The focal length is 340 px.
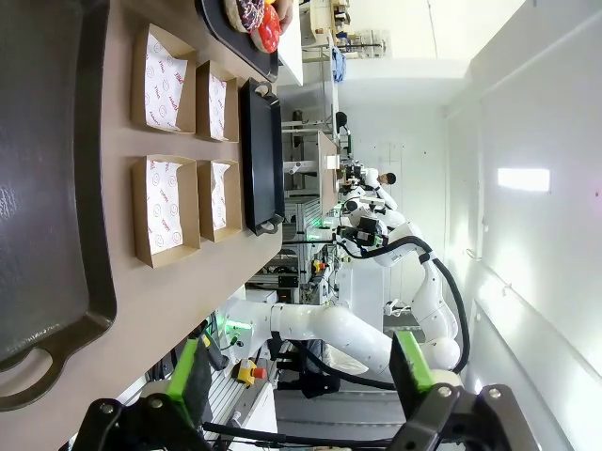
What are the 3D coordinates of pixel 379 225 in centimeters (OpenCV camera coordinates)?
(23.3, -1.4, 98.7)

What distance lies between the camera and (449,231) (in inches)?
189.12

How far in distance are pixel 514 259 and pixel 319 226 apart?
2.099 m

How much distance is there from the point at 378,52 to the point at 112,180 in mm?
4410

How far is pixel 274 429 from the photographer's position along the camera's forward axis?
51.09 inches

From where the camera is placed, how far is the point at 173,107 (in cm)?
48.1

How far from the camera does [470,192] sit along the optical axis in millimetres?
4213

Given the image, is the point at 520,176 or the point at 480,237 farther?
the point at 480,237

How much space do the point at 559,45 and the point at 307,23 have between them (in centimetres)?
260.9

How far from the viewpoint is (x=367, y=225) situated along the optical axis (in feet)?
3.252

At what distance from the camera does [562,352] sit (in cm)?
205.0

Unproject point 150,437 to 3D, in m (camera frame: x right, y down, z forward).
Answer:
(-0.049, 0.068, 0.089)

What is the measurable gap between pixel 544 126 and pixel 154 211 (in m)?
3.073

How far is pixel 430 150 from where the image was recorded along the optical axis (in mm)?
4561

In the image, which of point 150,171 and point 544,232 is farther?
point 544,232

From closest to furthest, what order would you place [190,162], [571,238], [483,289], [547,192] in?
[190,162], [571,238], [547,192], [483,289]

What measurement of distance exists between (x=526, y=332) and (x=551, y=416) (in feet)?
3.016

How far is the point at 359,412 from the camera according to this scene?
3493 millimetres

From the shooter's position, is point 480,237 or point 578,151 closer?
point 578,151

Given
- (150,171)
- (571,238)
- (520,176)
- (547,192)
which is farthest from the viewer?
(520,176)

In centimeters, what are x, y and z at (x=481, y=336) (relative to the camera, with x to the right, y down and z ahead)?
(235.0, 139.6, 385.0)

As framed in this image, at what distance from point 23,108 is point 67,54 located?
8.4 centimetres

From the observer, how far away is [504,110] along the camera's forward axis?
117.12 inches
